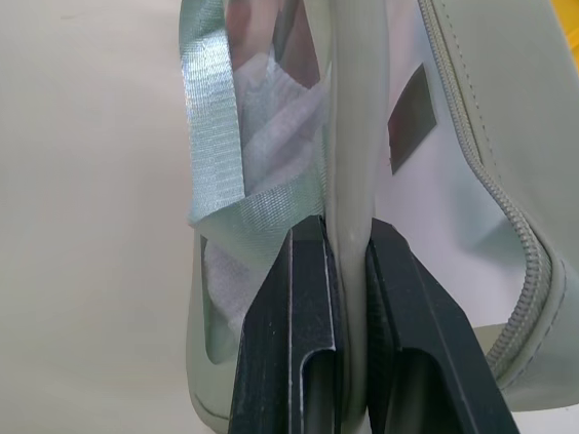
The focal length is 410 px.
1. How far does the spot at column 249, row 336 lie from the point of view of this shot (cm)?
6.2
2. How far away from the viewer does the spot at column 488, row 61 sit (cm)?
10.5
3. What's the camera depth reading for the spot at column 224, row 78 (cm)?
16.2
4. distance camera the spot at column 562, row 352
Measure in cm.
7.5
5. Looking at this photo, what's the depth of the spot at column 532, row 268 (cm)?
7.8
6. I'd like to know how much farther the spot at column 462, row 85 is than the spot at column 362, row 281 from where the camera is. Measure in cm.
3.0
